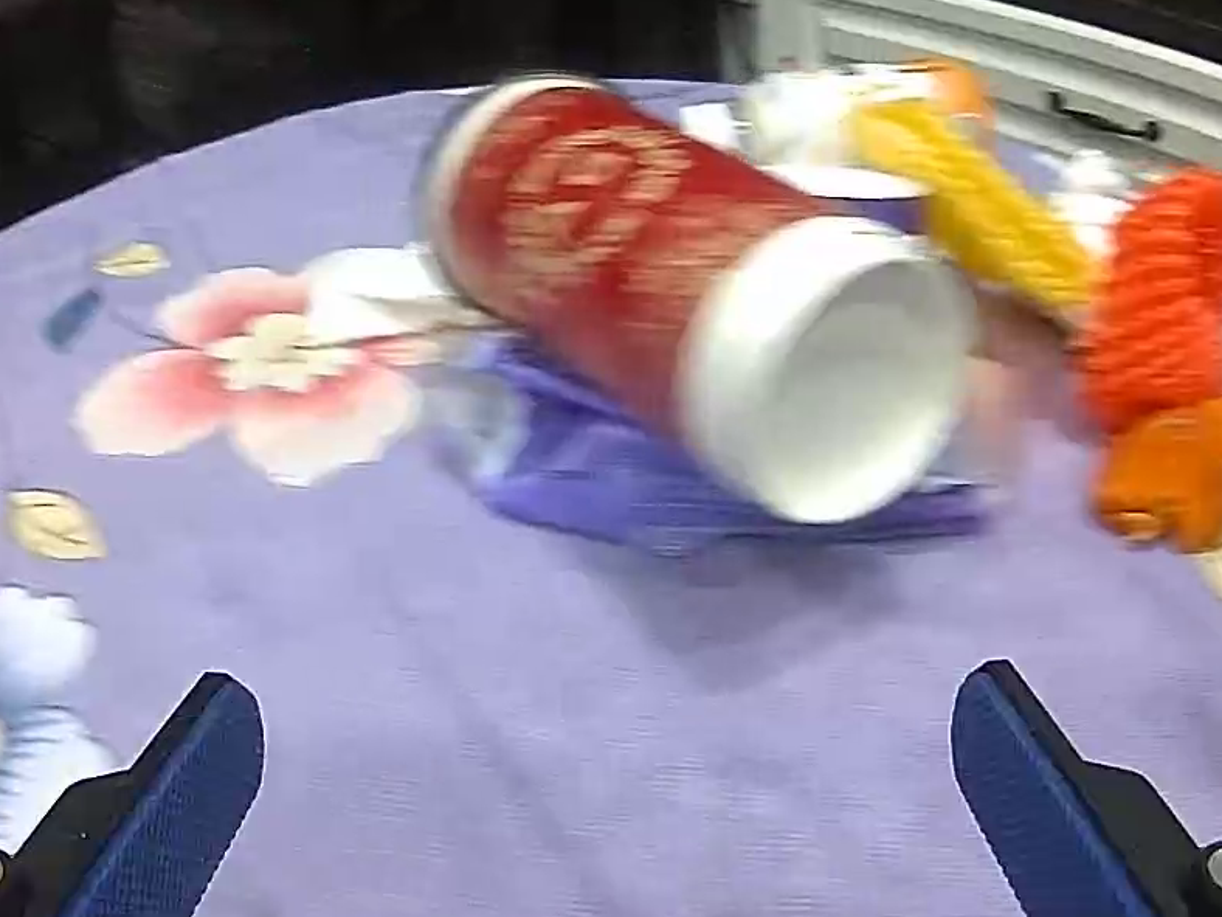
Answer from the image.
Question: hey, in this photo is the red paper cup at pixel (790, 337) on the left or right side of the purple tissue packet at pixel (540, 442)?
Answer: right

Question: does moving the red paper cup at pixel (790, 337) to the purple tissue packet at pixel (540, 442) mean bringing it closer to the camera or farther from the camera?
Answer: farther

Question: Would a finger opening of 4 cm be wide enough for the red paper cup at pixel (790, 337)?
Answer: nope

